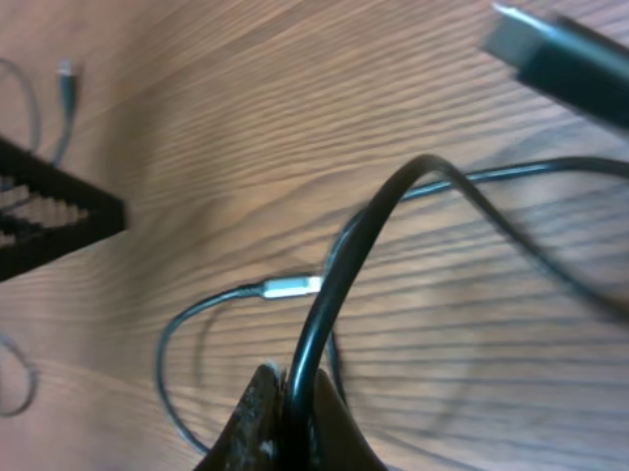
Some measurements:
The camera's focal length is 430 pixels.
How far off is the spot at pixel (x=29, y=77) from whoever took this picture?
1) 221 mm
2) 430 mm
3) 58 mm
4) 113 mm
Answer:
2
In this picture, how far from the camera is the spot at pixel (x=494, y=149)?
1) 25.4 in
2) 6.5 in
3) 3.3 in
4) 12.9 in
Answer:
2
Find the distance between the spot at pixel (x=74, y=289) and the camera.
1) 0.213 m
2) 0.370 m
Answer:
2
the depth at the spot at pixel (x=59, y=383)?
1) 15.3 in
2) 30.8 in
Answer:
1
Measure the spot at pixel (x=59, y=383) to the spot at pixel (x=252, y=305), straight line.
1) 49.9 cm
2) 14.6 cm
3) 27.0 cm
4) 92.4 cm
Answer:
3
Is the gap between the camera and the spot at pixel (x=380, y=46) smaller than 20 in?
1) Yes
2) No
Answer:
1
